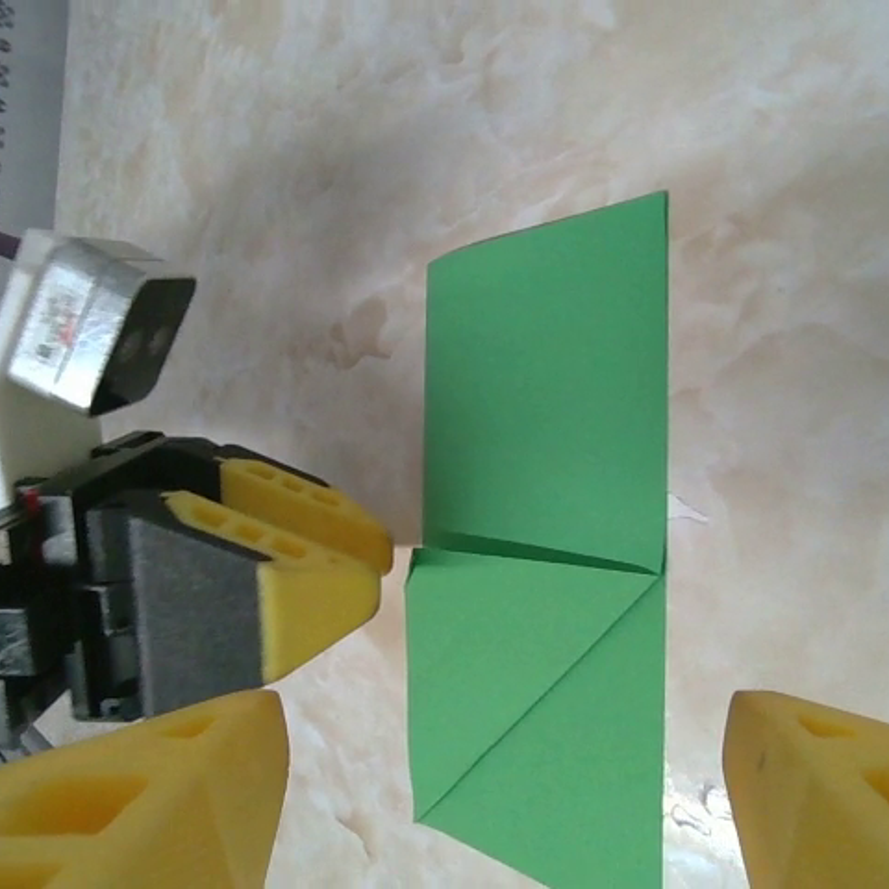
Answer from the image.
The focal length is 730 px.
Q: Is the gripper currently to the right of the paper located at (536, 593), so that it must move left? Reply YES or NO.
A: NO.
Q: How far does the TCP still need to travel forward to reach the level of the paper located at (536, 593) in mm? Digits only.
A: 111
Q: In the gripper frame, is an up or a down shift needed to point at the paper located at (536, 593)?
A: down
